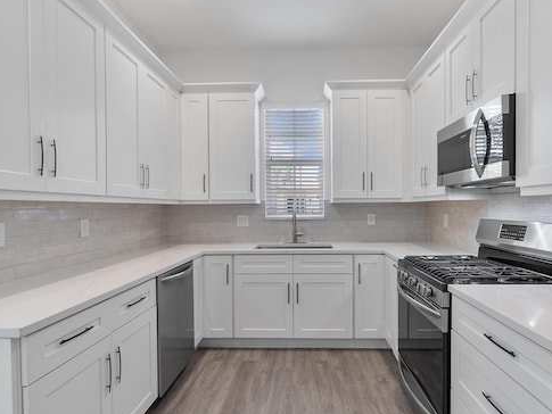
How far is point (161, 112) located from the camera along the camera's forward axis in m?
3.00

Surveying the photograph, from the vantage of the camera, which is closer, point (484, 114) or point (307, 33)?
point (484, 114)

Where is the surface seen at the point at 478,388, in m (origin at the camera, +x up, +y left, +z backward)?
(-0.74, -0.82, -1.31)

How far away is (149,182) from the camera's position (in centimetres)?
276

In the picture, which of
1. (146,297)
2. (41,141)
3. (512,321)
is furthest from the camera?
(146,297)

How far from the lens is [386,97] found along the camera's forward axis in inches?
125

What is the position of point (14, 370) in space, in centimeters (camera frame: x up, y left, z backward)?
(-51, 82, -114)

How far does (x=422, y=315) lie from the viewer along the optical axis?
183 cm

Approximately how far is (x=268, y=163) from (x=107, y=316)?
2367 millimetres

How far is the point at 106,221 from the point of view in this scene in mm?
2732

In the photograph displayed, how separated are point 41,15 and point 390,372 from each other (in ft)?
9.93

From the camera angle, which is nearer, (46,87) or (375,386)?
(46,87)

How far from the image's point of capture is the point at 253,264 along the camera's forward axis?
3039 mm

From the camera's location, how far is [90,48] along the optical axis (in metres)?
2.02

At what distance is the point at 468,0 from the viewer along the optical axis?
6.17ft

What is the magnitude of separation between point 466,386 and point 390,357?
4.93ft

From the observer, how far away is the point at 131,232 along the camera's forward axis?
3.08m

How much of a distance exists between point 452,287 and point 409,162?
70.5 inches

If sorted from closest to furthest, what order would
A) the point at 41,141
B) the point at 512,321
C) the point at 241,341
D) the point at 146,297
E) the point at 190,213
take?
the point at 512,321 → the point at 41,141 → the point at 146,297 → the point at 241,341 → the point at 190,213

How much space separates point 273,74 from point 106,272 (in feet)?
8.26

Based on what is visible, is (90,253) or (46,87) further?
(90,253)

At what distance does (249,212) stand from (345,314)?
56.0 inches

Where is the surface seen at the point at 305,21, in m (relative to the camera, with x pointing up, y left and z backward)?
(1.63, -0.27, -3.01)
